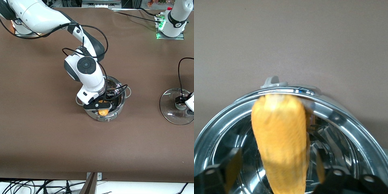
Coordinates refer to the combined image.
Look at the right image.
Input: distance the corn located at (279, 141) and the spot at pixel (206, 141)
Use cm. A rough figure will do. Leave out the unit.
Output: 9
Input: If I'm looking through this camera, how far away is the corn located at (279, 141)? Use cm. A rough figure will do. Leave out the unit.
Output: 15
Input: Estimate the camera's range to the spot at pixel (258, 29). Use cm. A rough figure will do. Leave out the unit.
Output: 31
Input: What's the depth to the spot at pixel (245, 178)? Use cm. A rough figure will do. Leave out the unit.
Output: 22
